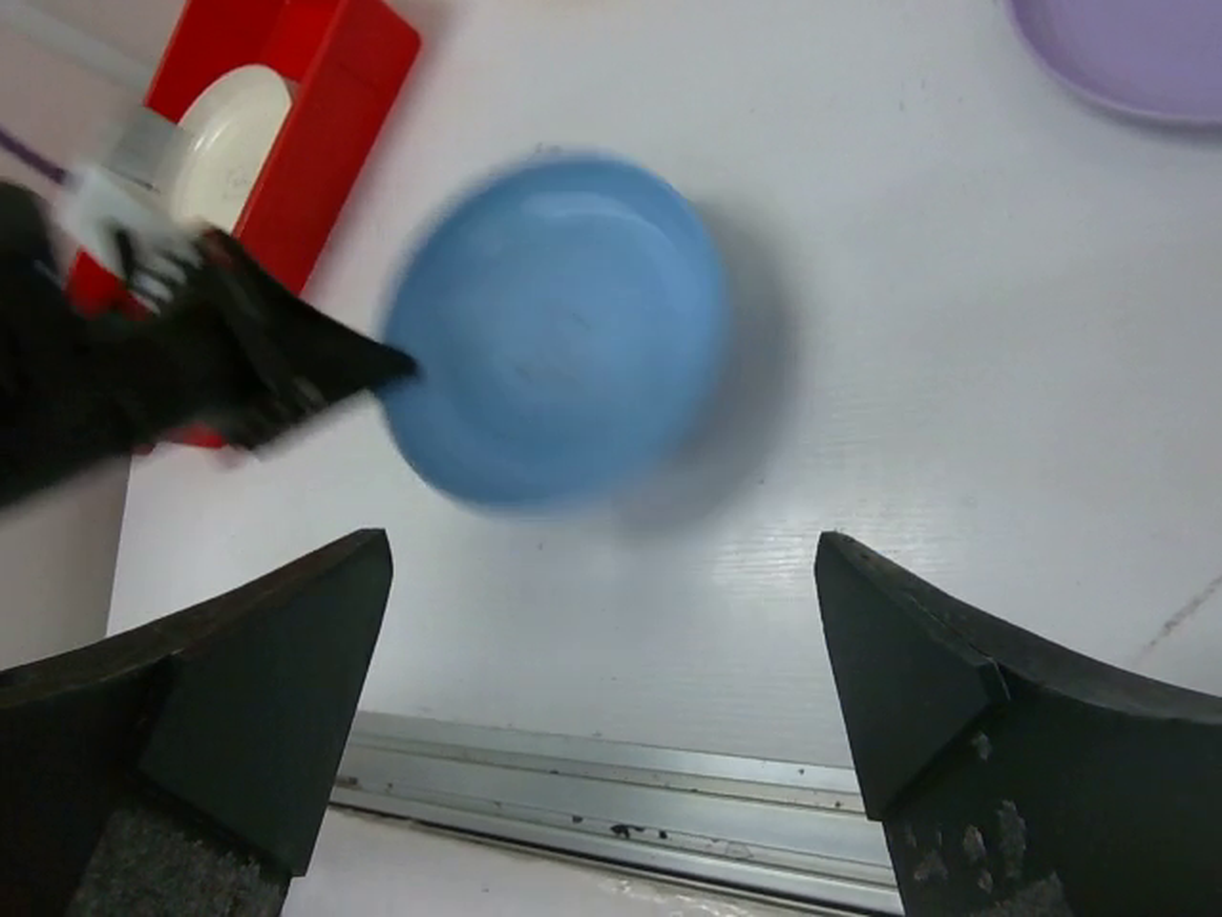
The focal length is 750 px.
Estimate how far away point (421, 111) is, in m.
0.598
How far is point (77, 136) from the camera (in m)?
0.826
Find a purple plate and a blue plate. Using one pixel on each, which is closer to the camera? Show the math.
Purple plate: pixel (1142, 58), depth ≈ 32.1 cm
Blue plate: pixel (562, 316), depth ≈ 41.1 cm
Compare the depths: 32.1 < 41.1
Closer to the camera: purple plate
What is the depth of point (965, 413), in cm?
33.5
